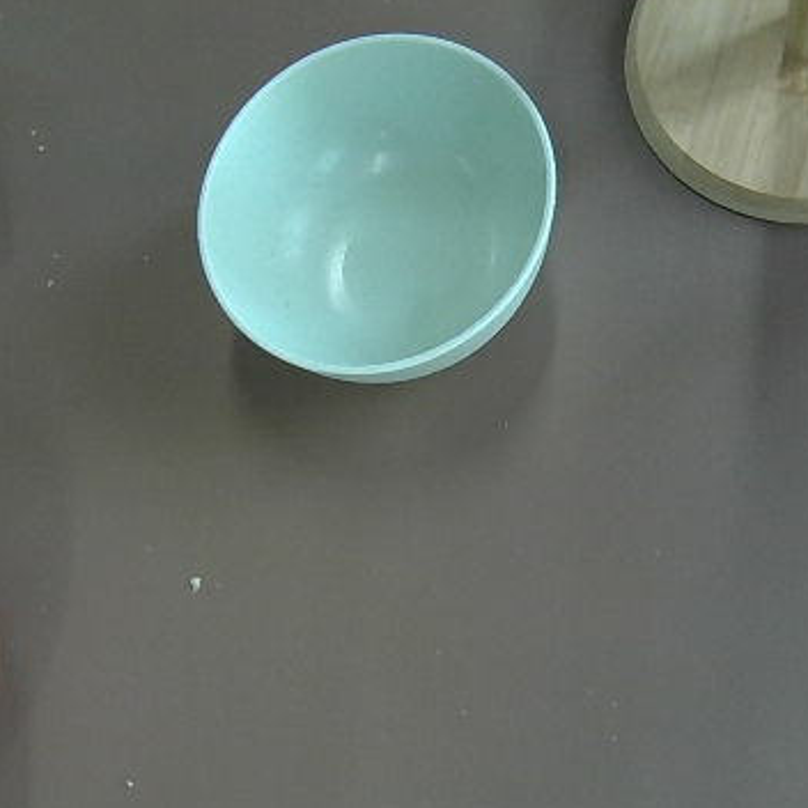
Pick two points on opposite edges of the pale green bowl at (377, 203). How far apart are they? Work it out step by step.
Actual size ≈ 13.2 cm
Edges: (200, 207), (552, 207)
Apparent size = 552 - 200 = 352 px
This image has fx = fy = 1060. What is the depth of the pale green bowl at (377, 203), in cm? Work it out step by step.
Distance = focal length * actual size / apparent size = 1060 * 13.2 / 352 = 39.8 cm
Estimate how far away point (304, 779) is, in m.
0.405
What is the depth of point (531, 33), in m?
0.454
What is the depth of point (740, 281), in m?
0.413
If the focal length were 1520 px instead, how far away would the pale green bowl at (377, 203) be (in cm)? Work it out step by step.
Distance = focal length * actual size / apparent size = 1520 * 13.2 / 352 = 57.0 cm
